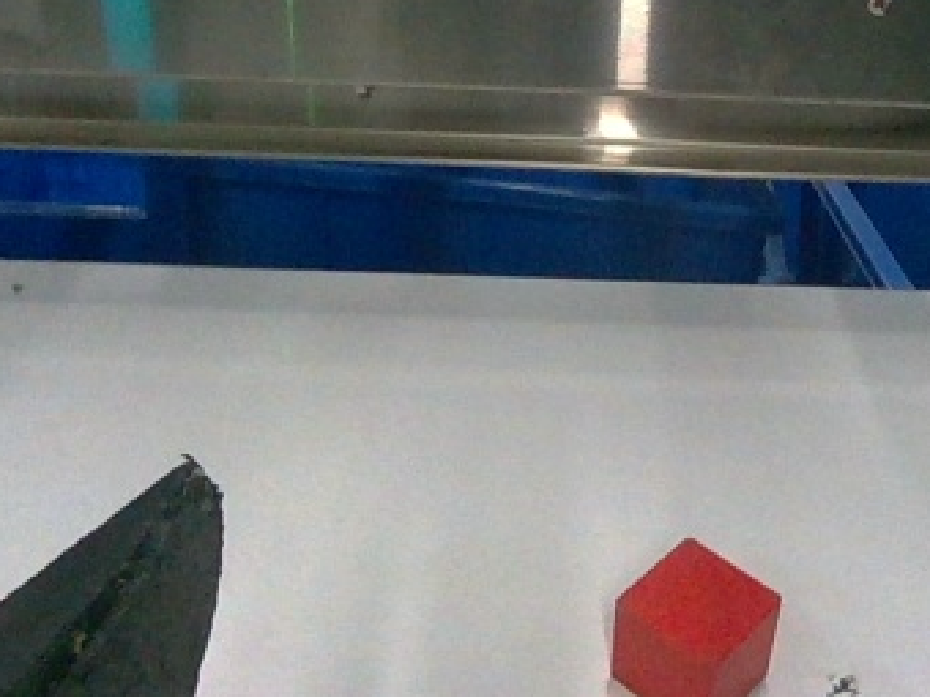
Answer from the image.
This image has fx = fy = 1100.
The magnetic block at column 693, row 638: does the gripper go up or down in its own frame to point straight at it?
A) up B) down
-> B)
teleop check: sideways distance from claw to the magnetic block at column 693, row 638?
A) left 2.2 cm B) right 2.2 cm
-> B)
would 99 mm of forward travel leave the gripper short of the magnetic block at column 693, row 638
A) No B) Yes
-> B)
